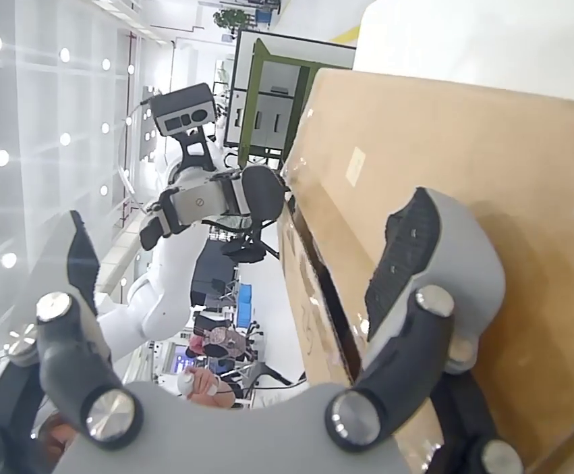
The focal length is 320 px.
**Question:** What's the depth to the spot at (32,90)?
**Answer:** 13.0 feet.

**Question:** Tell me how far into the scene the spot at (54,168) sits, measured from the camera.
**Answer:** 15.3 feet.

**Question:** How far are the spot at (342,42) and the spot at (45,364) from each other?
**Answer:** 9.9 feet.

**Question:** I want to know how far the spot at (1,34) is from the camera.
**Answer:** 11.0 feet.

